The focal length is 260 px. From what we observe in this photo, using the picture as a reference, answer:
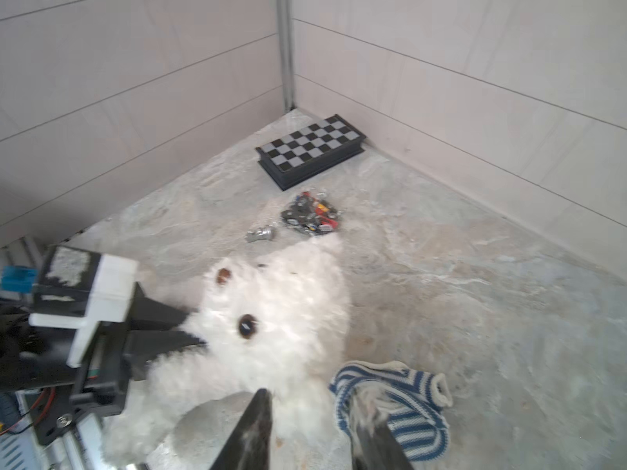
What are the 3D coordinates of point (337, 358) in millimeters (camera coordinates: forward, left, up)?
(169, -16, -76)

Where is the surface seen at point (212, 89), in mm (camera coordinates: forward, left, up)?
(684, 257, 340)

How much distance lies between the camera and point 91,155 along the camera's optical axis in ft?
1.84

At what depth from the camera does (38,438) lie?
0.32 meters

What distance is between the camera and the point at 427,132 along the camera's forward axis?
0.62 metres

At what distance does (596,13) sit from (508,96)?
0.12 meters

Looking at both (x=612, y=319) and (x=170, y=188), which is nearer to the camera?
(x=612, y=319)

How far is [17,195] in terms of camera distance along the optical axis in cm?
50.3

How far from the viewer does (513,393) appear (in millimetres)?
371

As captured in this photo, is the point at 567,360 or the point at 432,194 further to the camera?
the point at 432,194

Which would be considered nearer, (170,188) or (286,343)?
(286,343)

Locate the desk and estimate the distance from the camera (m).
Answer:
(513, 325), 0.430 m

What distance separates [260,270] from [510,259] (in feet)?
1.71

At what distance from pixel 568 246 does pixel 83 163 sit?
0.99m

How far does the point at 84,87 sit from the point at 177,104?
0.572 ft

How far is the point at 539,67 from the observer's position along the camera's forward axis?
1.455 ft

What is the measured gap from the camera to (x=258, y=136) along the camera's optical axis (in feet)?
2.44

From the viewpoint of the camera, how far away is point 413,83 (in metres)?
0.59

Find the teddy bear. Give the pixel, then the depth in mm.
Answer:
(289,310), 169 mm
